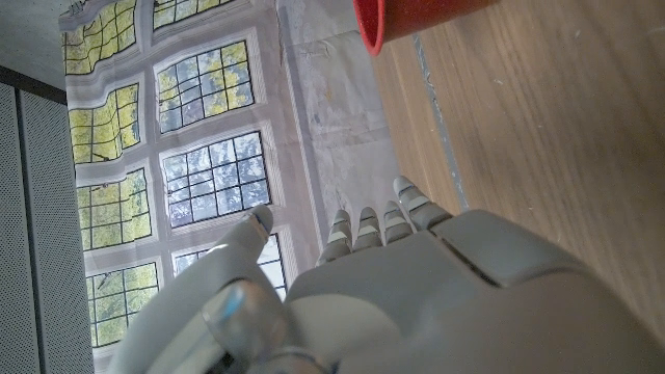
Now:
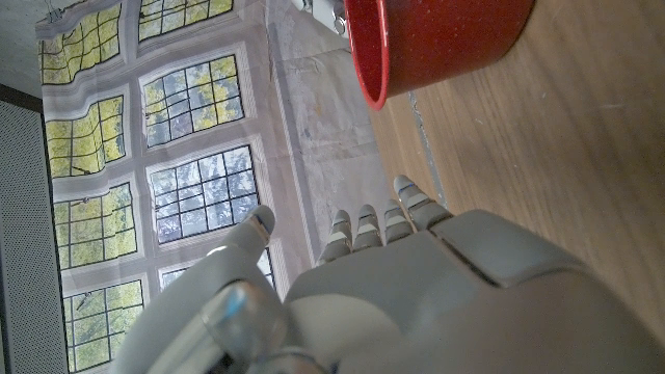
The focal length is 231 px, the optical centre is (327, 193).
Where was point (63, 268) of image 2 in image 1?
[86, 249]
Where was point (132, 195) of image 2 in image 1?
[146, 181]
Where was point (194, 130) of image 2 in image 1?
[205, 116]
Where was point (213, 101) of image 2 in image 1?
[224, 87]
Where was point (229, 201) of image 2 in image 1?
[239, 186]
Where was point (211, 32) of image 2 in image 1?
[222, 18]
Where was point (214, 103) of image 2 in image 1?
[225, 89]
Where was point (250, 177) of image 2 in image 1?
[260, 162]
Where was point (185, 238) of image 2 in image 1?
[196, 222]
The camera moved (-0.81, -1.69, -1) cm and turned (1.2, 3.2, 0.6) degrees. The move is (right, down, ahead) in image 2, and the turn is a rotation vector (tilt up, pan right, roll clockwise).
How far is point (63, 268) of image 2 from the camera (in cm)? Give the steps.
Match in image 1: (86, 249)
Lens distortion: small
With the camera's turn undone = (86, 249) rotated by (-1.2, -3.2, -0.6) degrees = (57, 261)
Disparity in y = 261 - 268 = -7 px, too small to triangulate
Depth by eye ≈ 56.6 cm
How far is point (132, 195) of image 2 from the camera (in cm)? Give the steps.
Match in image 1: (146, 181)
Lens distortion: small
With the camera's turn undone = (146, 181) rotated by (-1.2, -3.2, -0.6) degrees = (124, 187)
Disparity in x = 124 - 132 = -8 px, too small to triangulate
Depth by eye ≈ 56.9 cm
